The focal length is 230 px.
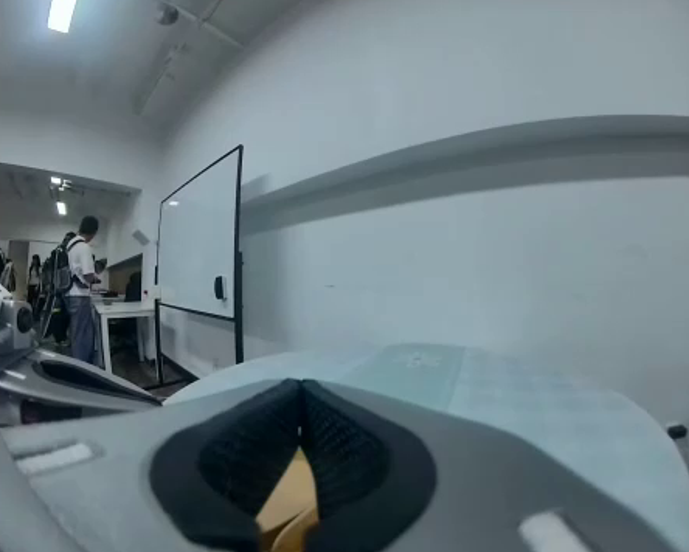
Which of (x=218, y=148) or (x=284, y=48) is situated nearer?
(x=284, y=48)

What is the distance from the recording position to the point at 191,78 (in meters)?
1.726

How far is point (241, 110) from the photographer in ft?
4.440

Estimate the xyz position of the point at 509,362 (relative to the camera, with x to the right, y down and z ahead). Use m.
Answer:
(0.523, 0.268, 0.663)

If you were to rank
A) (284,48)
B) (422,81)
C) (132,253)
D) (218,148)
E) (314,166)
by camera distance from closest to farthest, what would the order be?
(422,81)
(314,166)
(284,48)
(218,148)
(132,253)

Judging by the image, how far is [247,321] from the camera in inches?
57.16

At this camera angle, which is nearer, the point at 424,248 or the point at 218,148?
the point at 424,248

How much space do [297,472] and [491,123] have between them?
41.06 inches

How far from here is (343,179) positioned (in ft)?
3.510

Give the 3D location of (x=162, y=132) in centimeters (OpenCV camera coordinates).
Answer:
(-238.8, -196.2, 223.4)

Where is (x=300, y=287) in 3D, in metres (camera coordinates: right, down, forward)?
(-0.236, 0.064, 1.245)

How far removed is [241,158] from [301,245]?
22.57 inches

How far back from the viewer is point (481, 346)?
0.835 metres

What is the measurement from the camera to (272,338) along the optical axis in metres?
1.336

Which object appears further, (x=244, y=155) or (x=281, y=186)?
(x=244, y=155)

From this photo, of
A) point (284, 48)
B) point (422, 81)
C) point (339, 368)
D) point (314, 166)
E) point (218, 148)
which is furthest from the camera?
point (218, 148)

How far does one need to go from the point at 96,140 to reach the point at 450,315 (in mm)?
3898

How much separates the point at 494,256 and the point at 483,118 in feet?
1.594

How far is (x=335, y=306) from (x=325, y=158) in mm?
695

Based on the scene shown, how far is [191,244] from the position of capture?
1.260 metres

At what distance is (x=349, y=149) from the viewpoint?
932 millimetres

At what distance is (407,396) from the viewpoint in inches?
20.08

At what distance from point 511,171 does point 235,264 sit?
1.234 meters
